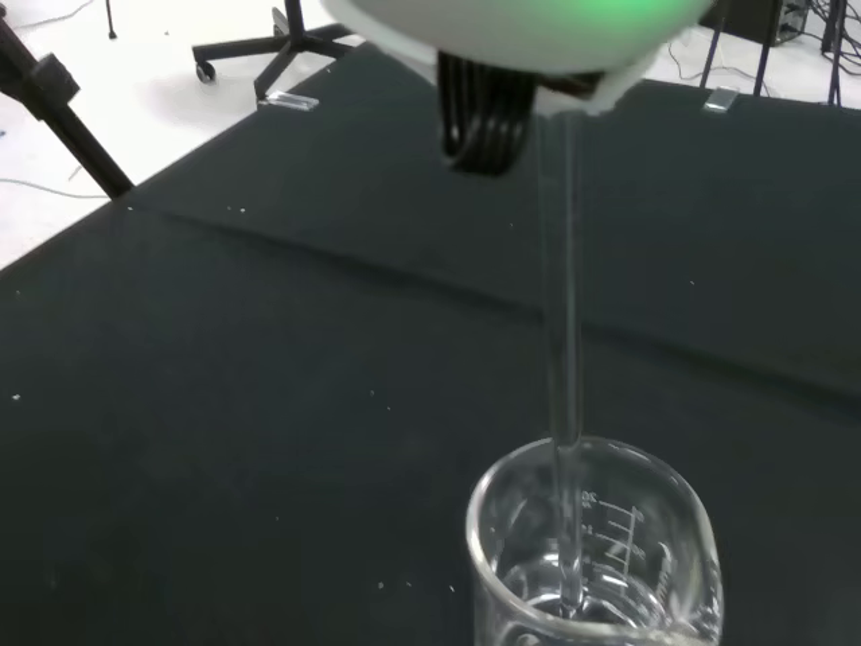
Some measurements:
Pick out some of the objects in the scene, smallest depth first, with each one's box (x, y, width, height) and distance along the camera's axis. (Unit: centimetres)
clear glass beaker: [467, 437, 257, 209]; 26.7 cm
black wheeled stand: [0, 20, 133, 179]; 55.9 cm
black tripod: [821, 0, 27, 105]; 236.5 cm
black wheeled stand: [192, 0, 159, 100]; 245.6 cm

